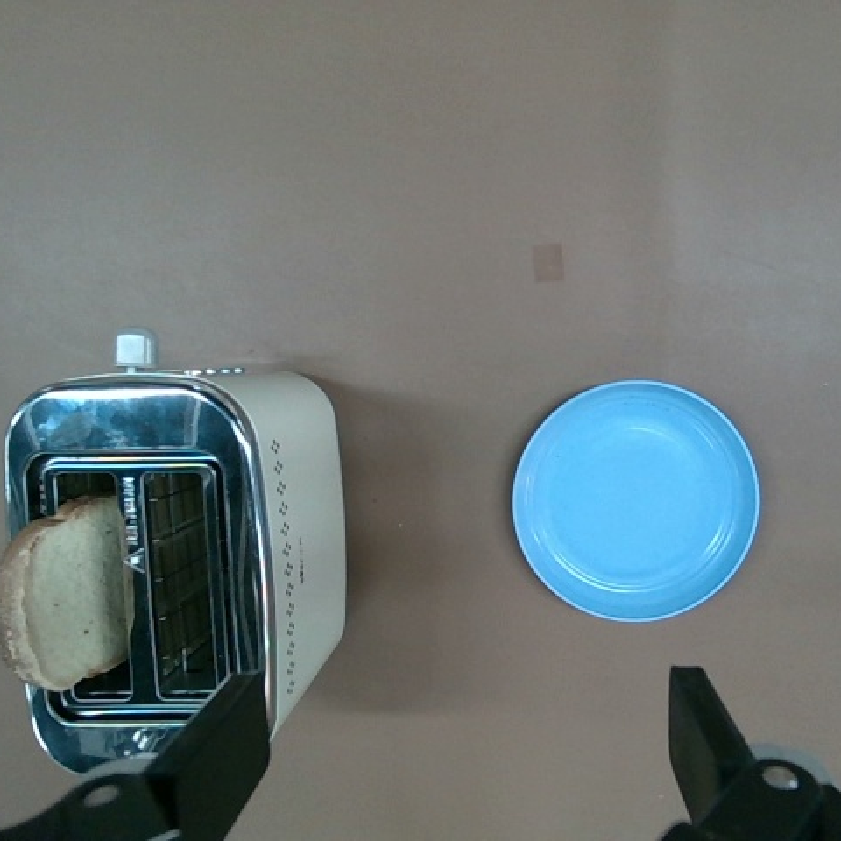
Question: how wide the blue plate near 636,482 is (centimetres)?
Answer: about 19.8 cm

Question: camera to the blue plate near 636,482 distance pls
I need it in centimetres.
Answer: about 56.3 cm

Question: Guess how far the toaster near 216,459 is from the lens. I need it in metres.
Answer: about 0.389 m

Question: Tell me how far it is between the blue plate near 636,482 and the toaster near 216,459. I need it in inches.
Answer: about 12.8 in

